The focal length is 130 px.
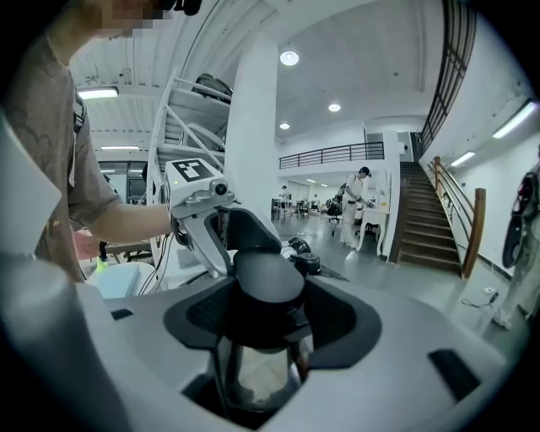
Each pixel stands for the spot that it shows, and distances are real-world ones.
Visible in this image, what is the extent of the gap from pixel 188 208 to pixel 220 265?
3.57 inches

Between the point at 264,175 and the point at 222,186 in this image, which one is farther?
the point at 264,175

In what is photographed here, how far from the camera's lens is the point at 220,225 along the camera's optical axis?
0.18 meters

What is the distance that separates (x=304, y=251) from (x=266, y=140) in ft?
3.59

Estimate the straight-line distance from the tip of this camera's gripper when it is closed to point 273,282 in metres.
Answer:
0.02

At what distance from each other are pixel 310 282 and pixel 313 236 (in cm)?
297.4

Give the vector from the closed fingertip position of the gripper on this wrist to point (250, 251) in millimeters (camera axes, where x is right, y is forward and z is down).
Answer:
(-15, 29, -11)

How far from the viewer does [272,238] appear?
6.09 inches

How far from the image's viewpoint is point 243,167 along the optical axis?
69.1 centimetres

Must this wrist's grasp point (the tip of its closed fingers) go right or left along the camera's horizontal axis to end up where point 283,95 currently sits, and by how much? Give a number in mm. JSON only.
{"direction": "right", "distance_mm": 543}

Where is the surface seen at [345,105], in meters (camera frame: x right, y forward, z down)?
(3.210, 3.962, -4.625)

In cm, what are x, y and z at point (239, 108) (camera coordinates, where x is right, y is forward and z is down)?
(-19.7, 66.1, -66.7)

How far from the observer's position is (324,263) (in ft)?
5.41

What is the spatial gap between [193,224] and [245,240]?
0.08 meters

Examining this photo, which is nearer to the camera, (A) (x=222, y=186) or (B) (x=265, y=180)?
(A) (x=222, y=186)

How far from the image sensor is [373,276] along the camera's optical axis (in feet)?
4.06

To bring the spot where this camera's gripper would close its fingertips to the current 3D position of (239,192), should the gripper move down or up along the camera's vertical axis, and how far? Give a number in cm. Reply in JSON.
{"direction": "up", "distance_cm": 16.8}

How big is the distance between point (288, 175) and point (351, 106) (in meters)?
4.64

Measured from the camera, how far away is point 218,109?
819mm

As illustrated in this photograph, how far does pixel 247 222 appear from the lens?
0.590ft

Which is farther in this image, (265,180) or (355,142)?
(355,142)

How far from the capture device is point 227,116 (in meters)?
0.95

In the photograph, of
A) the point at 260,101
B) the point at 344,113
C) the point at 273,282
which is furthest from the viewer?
the point at 344,113

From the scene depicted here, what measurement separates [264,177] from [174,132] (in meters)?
1.24

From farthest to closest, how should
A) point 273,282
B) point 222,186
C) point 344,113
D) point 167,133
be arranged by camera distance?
point 344,113, point 167,133, point 222,186, point 273,282

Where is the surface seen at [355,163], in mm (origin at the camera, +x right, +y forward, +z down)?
(3815, 4849, -2237)

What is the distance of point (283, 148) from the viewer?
7257 millimetres
